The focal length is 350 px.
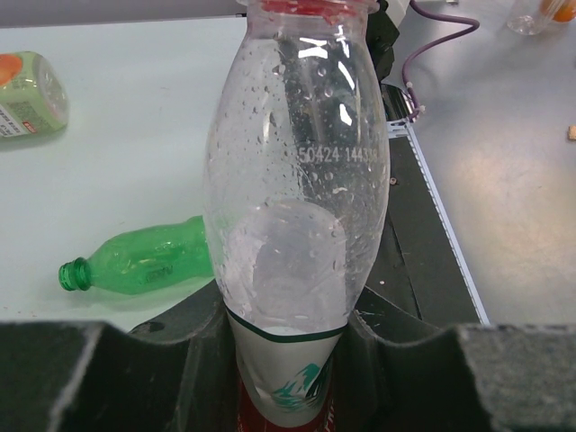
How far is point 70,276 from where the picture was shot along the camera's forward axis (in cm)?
32.4

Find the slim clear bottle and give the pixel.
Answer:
(297,180)

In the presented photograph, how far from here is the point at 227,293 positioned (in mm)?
83

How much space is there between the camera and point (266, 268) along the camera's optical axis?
0.252ft

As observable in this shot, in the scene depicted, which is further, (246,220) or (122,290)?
(122,290)

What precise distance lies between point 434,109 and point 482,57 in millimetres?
158

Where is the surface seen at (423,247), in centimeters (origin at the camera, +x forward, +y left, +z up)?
(38.3, -14.5, -3.2)

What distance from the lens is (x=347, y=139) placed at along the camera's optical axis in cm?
7.7

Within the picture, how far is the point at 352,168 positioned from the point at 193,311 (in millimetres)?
52

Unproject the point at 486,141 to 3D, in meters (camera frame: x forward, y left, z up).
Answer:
(0.465, -0.260, 0.103)

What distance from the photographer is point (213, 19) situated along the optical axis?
0.584 m

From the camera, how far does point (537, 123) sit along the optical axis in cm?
48.4

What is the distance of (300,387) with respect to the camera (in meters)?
0.088

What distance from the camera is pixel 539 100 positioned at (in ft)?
1.667

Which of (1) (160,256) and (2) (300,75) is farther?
(1) (160,256)

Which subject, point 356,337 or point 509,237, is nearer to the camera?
point 356,337

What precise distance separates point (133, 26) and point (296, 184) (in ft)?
2.089

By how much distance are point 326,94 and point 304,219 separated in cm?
2.7
